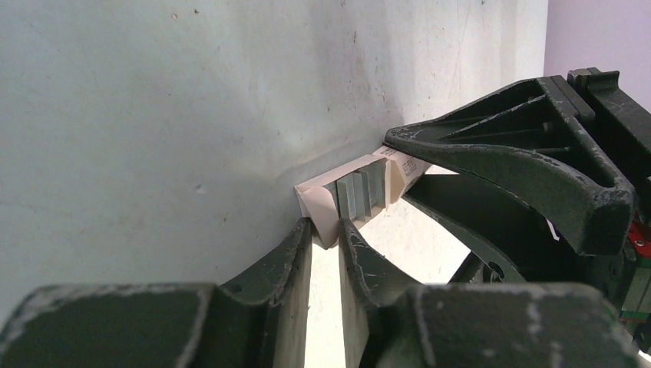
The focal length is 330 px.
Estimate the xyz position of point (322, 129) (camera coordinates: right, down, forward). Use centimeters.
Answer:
(-0.2, -2.6, 15.6)

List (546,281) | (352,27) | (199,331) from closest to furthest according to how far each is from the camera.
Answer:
(199,331) < (546,281) < (352,27)

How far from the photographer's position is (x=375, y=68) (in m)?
0.18

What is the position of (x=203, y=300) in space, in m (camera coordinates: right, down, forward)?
(-0.012, 0.011, 0.032)

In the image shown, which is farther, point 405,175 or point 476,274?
point 476,274

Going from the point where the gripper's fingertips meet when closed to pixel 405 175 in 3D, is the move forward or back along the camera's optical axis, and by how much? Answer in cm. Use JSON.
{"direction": "forward", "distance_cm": 3.1}

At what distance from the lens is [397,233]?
22.5cm

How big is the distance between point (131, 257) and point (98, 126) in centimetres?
3.8

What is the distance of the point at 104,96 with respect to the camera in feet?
0.29

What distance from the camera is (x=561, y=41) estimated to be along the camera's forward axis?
59.7cm

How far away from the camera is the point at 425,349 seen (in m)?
0.03

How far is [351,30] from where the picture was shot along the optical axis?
165mm

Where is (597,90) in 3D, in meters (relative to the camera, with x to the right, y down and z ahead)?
(0.113, -0.040, 0.137)

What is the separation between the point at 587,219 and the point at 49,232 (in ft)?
0.46

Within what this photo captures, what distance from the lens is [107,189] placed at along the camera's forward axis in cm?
9.0

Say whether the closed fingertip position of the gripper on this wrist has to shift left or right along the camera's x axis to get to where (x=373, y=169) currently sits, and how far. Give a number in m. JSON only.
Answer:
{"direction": "right", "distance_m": 0.025}

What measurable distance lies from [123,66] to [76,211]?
0.04m

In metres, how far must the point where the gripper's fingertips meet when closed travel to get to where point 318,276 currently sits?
0.03

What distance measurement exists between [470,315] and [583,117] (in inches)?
5.01

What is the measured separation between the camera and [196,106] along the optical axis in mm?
107

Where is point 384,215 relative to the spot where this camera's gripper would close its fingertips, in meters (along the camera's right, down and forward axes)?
(0.038, 0.002, 0.061)

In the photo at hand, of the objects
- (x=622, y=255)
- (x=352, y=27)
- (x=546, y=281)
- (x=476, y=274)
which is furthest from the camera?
(x=476, y=274)

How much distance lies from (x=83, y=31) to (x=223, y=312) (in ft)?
0.28

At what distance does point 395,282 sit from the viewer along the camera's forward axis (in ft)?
0.25

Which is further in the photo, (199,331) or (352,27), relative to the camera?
(352,27)

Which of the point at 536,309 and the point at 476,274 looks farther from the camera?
the point at 476,274

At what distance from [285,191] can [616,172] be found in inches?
4.39
